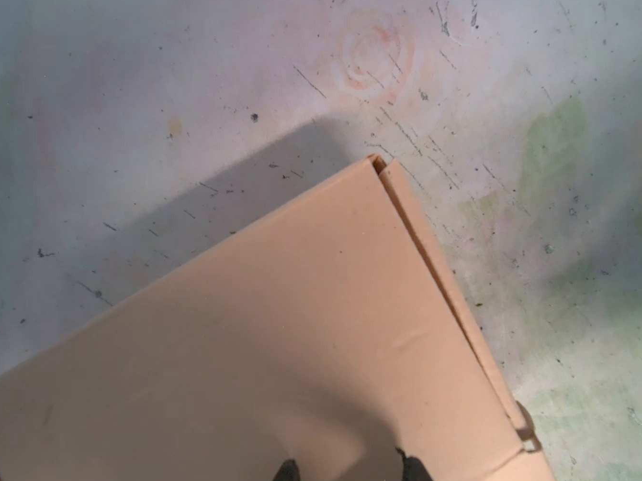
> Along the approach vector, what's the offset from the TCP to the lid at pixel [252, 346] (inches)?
0.6 in
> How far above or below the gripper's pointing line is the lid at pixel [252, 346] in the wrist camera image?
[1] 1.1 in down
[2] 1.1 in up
[2] 1.1 in up
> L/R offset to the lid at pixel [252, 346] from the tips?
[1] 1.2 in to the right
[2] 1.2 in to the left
[2] 1.2 in to the left
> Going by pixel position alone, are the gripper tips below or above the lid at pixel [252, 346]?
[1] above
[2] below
[2] below
